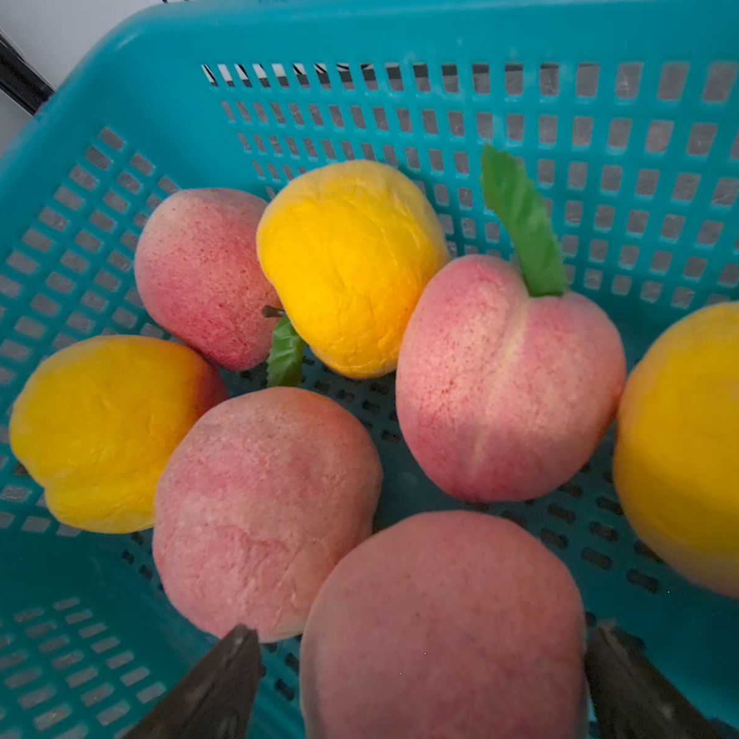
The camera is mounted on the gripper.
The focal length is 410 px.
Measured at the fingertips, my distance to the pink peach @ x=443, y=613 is 0.7 centimetres.
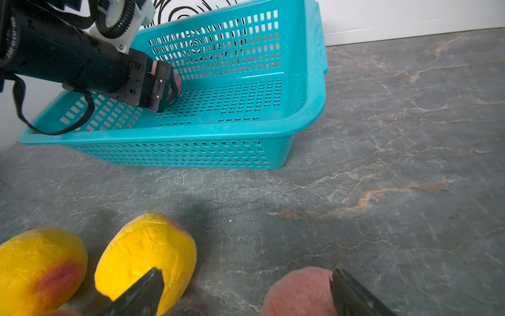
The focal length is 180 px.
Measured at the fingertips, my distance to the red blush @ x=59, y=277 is 21.2 centimetres.
